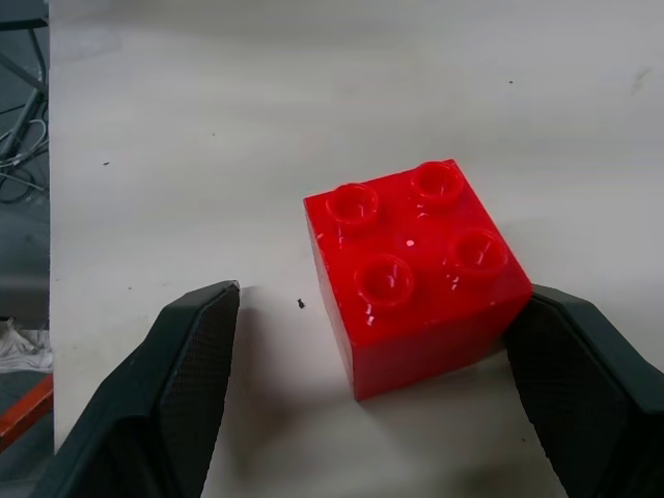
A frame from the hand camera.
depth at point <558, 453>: 2.8 inches
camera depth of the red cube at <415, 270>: 2.9 inches
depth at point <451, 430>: 3.4 inches
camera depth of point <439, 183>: 3.3 inches
